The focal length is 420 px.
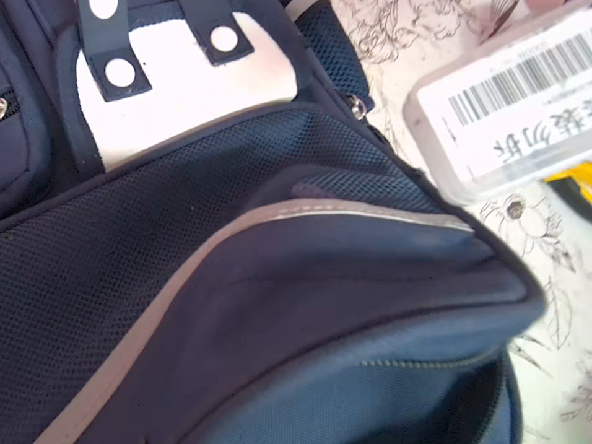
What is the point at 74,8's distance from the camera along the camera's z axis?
0.594 feet

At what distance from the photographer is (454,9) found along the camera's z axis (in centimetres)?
50.0

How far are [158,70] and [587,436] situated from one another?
0.464m

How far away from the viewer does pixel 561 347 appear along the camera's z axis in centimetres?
46.4

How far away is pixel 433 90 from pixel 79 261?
135 millimetres

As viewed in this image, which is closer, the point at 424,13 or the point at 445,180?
the point at 445,180

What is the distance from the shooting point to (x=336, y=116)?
0.216 m

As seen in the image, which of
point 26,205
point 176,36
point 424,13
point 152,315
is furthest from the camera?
point 424,13

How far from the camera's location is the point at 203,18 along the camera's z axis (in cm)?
21.3

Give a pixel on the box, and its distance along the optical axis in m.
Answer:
(588, 83), 0.143 m

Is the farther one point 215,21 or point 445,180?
point 215,21

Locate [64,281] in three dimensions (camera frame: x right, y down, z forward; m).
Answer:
(-0.092, 0.022, 0.149)

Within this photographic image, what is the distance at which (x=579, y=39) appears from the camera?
14.5 cm

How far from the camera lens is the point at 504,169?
14.2 cm

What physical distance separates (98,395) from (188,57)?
152 millimetres

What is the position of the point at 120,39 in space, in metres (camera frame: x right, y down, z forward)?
(-0.082, -0.082, 0.186)

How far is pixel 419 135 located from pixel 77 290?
0.131 metres

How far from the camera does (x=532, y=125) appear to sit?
143 mm
